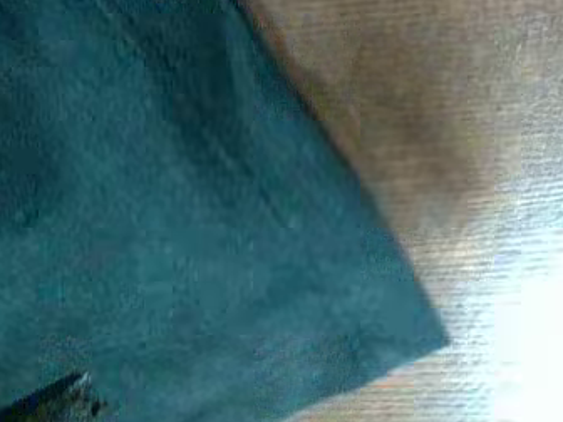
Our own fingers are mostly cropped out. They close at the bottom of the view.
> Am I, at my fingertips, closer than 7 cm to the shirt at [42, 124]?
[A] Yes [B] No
B
